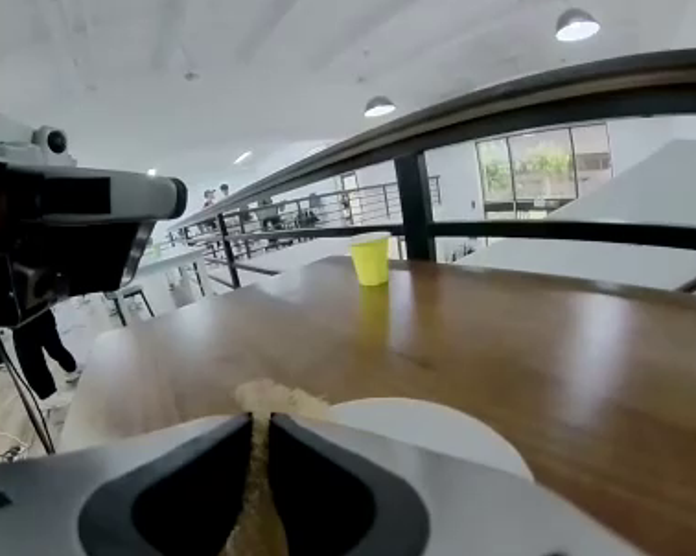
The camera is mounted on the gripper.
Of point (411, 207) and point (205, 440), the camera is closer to point (205, 440).
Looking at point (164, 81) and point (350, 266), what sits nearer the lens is point (350, 266).
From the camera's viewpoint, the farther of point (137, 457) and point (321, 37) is point (321, 37).
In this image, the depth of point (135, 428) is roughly 17.7cm.
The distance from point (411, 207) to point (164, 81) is 477.1cm.
